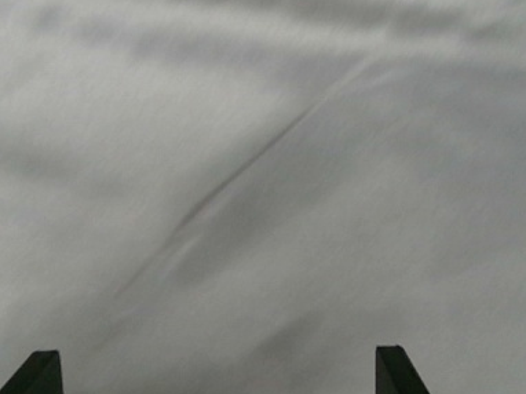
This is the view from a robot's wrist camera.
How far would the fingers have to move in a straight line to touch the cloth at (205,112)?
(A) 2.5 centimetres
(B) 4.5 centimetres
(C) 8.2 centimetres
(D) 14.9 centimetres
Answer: C
